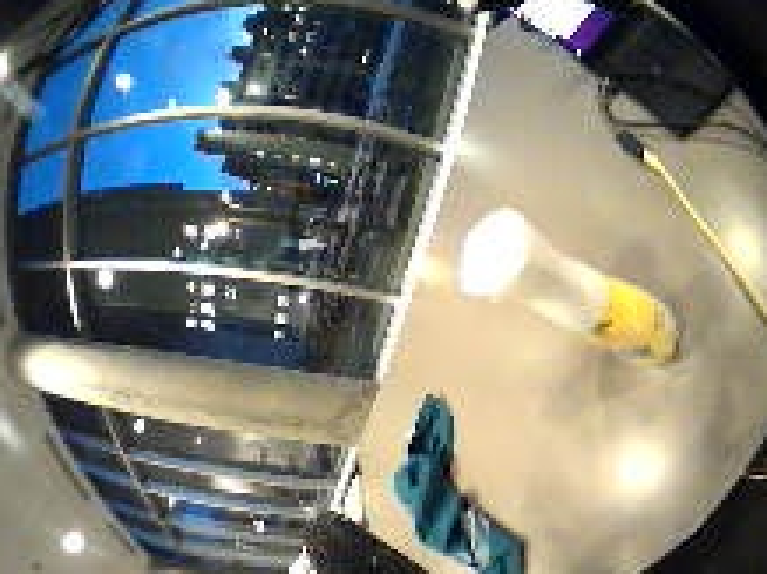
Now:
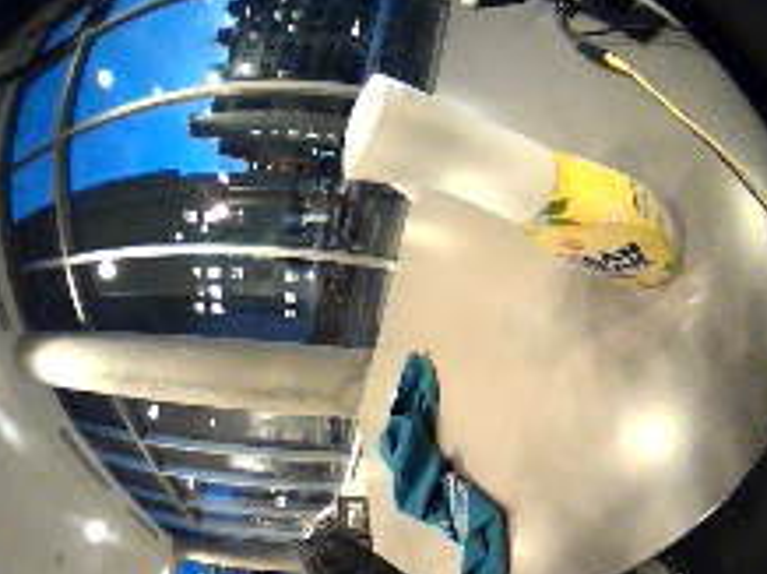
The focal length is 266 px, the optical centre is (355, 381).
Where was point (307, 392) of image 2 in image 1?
[302, 419]
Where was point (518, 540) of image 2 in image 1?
[533, 569]
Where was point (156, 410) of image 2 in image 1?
[142, 424]
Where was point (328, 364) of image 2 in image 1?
[327, 393]
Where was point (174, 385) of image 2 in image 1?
[168, 402]
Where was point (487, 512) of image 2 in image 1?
[505, 544]
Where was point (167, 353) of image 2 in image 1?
[164, 370]
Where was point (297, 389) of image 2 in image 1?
[292, 415]
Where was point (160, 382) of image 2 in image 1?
[154, 397]
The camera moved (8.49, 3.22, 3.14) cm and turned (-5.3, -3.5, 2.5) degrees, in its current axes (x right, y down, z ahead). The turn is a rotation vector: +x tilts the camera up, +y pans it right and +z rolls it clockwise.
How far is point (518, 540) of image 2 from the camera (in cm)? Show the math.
Same point in image 1: (533, 569)
Lens distortion: too large to triangulate
Depth by eye ≈ 26.2 cm
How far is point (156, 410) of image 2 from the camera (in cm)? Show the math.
Same point in image 1: (142, 424)
Lens distortion: too large to triangulate
Depth by eye ≈ 329.5 cm
